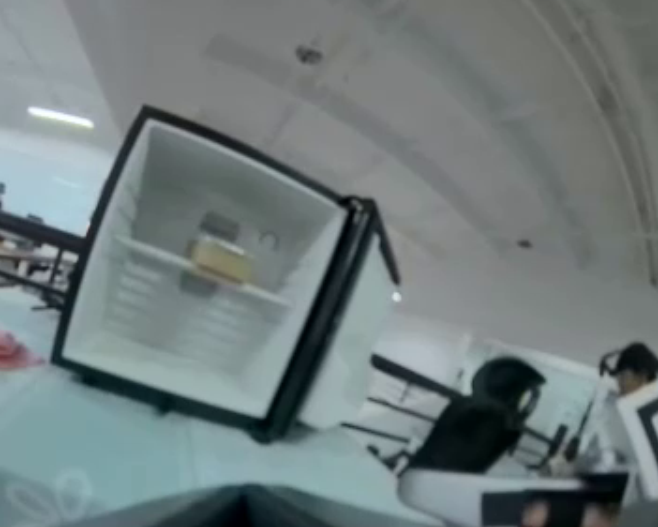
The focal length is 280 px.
depth reading for the spot at pixel 473,304 (inches): 193.6
depth at the spot at pixel 347,107 (inches): 119.5
farther from viewpoint the spot at pixel 19,158 vs the spot at pixel 119,407: spot at pixel 19,158
the spot at pixel 96,361 distance to camera (inches): 12.7
